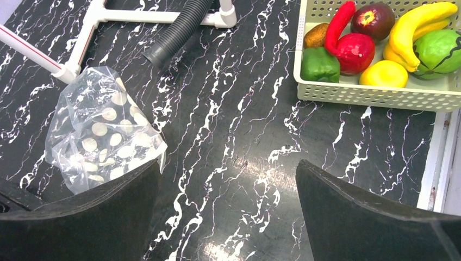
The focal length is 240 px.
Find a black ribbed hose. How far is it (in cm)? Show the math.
Position in the image: (159, 54)
Opposite edges: (172, 22), (189, 37)
Size in the image = √((189 − 172)² + (37 − 22)²) = 23 px
Actual size ≈ 4.6 cm
Distance = focal length × actual size / size in the image = 240 × 4.6 / 23 = 48.0 cm
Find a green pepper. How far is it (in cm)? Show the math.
Position in the image: (321, 68)
Opposite edges: (302, 62), (339, 65)
Size in the image = √((339 − 302)² + (65 − 62)²) = 37 px
Actual size ≈ 6.4 cm
Distance = focal length × actual size / size in the image = 240 × 6.4 / 37 = 41.5 cm
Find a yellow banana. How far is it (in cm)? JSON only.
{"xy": [429, 13], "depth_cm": 40.4}
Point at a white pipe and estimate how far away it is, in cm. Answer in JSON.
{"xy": [13, 41], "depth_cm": 42.7}
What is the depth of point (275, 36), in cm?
52.6
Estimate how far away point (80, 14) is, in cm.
64.5
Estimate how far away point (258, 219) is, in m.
0.415
